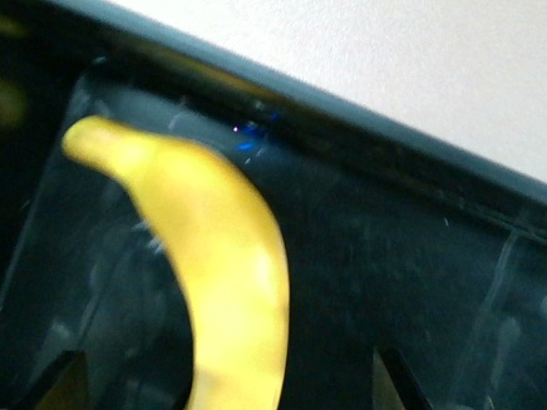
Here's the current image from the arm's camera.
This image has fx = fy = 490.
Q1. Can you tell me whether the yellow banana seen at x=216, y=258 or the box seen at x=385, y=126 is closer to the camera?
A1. box

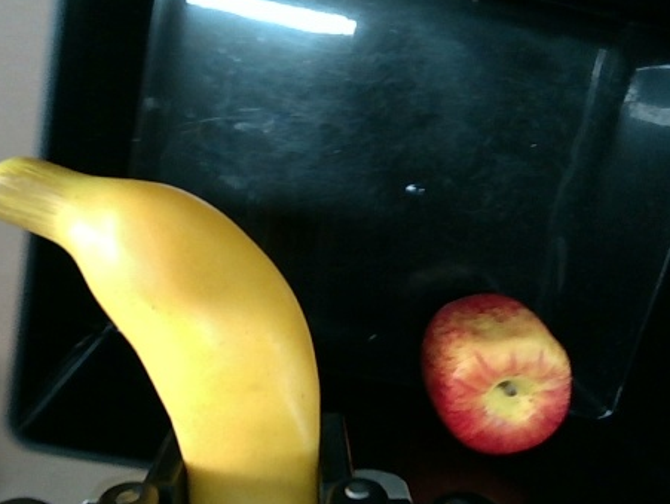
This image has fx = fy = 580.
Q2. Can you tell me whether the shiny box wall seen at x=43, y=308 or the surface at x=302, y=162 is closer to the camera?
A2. shiny box wall seen at x=43, y=308

